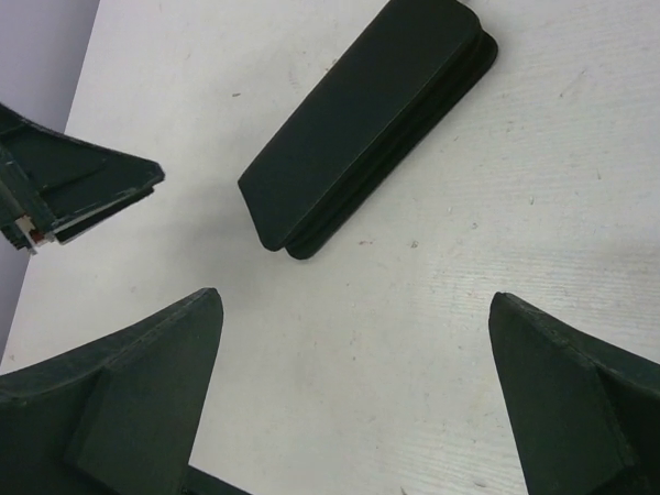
From the camera, how far is point <303, 188>?
35.9 centimeters
In terms of depth, which comes first from the camera: point <439, 460> or point <122, 369>?
Point <122, 369>
Tell me the distance between the camera and point <282, 131>.
39.4 centimeters
I wonder if point <238, 51> is further away from the camera than point <279, 454>.
Yes
